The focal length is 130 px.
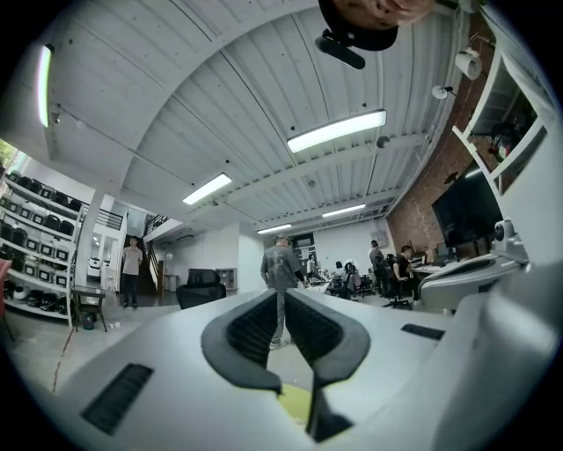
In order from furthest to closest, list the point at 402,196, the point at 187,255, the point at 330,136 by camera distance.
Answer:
the point at 187,255, the point at 402,196, the point at 330,136

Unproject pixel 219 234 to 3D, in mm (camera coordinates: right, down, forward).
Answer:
(-1969, 308, 3970)

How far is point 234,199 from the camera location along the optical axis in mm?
2665

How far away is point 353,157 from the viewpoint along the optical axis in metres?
1.812

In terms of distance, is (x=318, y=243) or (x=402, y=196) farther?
(x=318, y=243)

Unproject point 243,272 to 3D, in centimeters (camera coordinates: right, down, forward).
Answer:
(-109.9, 136.3, 359.5)

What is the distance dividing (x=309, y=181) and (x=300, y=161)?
0.614m

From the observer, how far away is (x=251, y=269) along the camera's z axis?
392.2 cm

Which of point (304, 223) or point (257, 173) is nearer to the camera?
point (257, 173)

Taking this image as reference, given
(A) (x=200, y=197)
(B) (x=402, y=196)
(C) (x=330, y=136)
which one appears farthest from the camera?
(B) (x=402, y=196)

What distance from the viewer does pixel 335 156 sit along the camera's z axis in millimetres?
1917

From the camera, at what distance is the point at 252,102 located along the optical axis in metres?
1.145

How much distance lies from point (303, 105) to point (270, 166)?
42.98 inches

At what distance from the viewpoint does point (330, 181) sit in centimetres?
271.4

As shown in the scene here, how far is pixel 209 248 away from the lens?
3.928 metres

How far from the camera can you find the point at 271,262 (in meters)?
1.661

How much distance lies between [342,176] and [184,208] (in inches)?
153.48

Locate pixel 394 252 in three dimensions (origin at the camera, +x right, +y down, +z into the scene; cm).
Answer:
(408.8, 99.2, 391.1)

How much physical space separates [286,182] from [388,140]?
1.891 metres

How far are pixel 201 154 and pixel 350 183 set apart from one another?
3.027m

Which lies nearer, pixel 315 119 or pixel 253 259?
pixel 315 119

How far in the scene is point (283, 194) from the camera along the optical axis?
3041 millimetres

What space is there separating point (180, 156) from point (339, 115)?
233.4 cm
